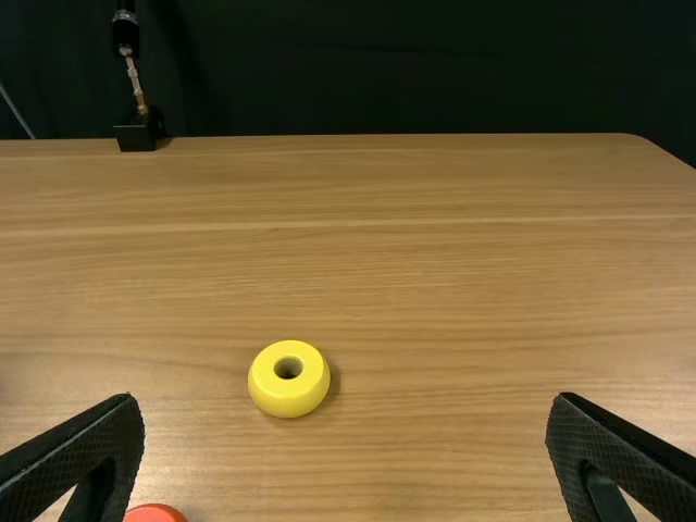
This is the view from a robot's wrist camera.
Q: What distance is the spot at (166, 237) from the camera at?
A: 39.4 centimetres, roughly.
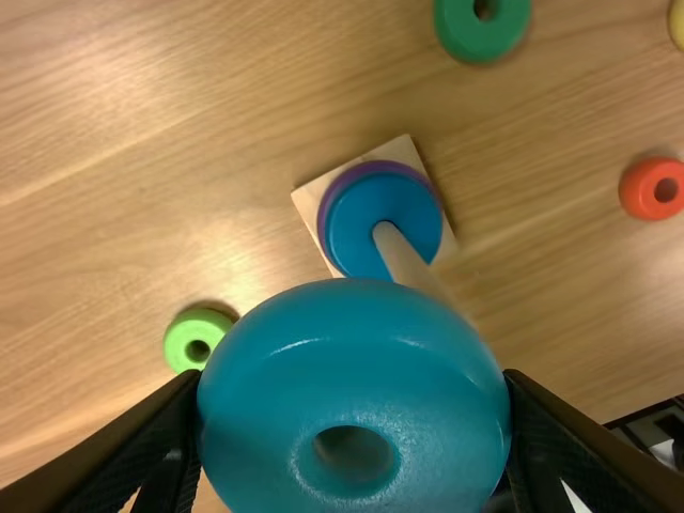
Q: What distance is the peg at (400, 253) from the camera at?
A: 18.1 centimetres, roughly.
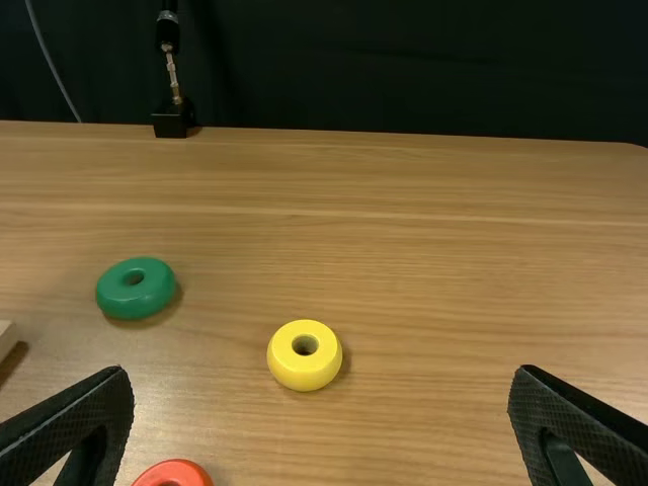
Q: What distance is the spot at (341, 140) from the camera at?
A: 57.0 centimetres, roughly.
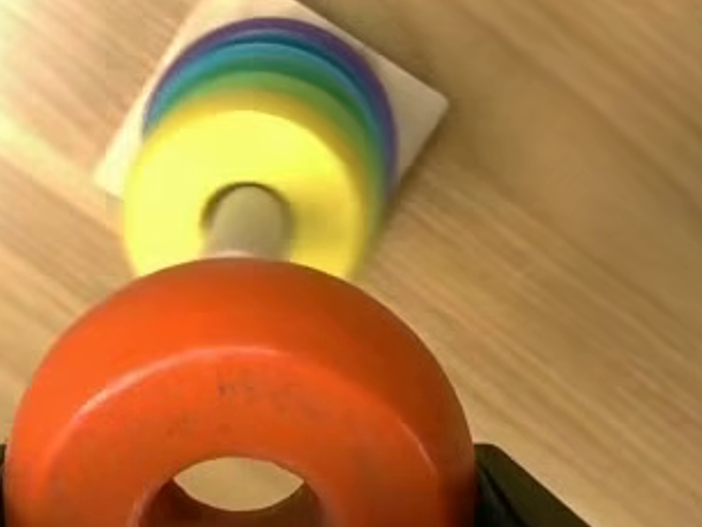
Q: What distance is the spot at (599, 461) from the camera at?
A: 34.0 centimetres, roughly.
